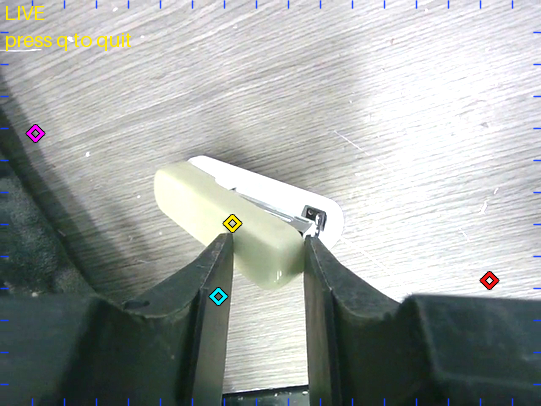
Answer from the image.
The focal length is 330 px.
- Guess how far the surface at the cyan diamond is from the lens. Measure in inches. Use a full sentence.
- The image puts the surface at the cyan diamond at a depth of 3.5 in.
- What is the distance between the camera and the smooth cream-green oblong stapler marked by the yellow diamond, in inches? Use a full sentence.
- The distance between the lens and the smooth cream-green oblong stapler marked by the yellow diamond is 5.6 in.
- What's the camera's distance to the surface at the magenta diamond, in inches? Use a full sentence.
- The surface at the magenta diamond is at a depth of 9.1 in.
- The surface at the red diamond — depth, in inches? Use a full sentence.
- Along the camera's viewing axis, the surface at the red diamond is 8.3 in out.
